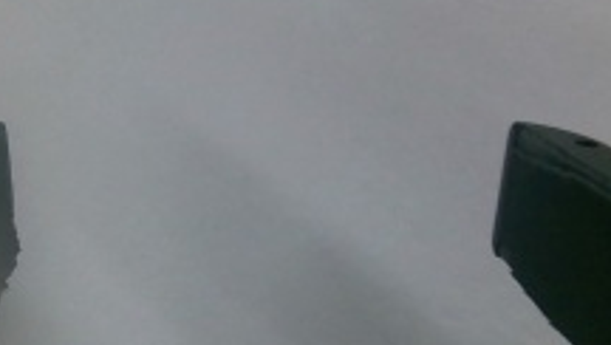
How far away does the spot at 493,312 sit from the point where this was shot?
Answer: 150 millimetres.
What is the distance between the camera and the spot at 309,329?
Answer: 146 millimetres.
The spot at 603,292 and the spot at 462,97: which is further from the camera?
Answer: The spot at 462,97.
